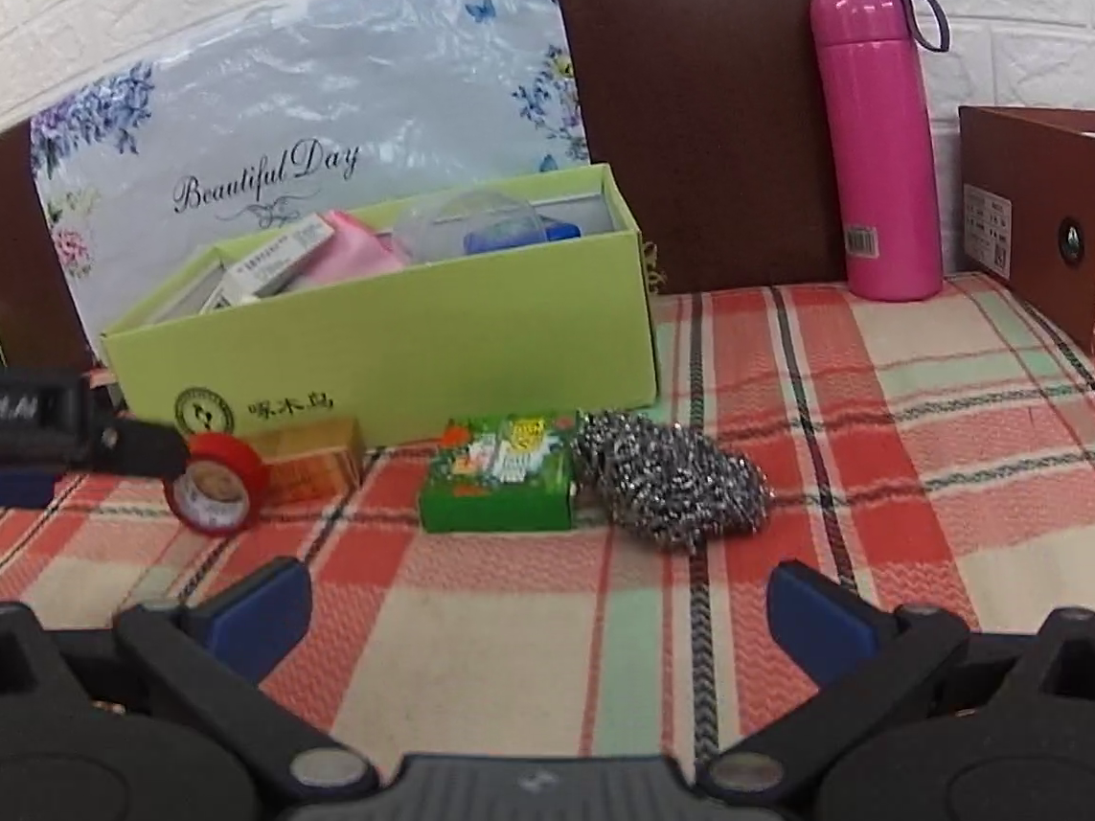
Roughly where is the green packet relative to the camera, in m? Use x right, y down, z forward for the axes and give x, y, z.

(-0.016, 0.033, 0.283)

Tell me the x, y and z of the pink flask as seen from the camera, in m, with x right, y down, z forward.

(0.186, -0.201, 0.334)

